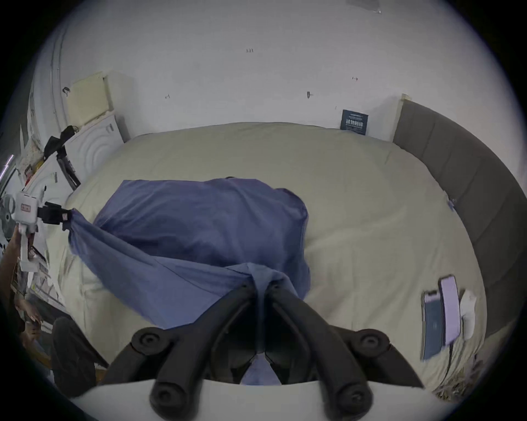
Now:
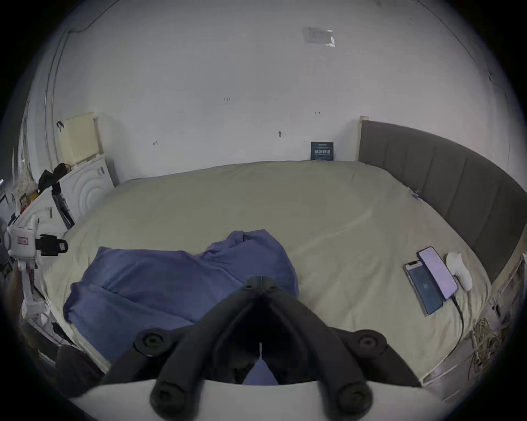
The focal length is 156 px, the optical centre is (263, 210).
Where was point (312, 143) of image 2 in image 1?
[344, 111]
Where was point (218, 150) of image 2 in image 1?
[236, 105]
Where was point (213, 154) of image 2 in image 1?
[230, 109]
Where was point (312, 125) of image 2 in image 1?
[347, 91]
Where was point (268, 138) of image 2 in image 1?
[294, 98]
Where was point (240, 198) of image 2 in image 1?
[251, 163]
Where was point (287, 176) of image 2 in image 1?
[311, 144]
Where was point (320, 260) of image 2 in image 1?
[335, 267]
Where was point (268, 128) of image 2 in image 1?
[296, 87]
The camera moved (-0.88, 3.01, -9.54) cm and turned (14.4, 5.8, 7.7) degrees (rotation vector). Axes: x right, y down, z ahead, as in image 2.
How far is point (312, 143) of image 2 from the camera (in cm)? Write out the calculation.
Same point in image 1: (344, 111)
Lens distortion: too large to triangulate
Depth ≈ 101.9 cm
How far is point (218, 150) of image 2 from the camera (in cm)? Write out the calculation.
Same point in image 1: (236, 105)
Lens distortion: too large to triangulate
Depth ≈ 104.0 cm
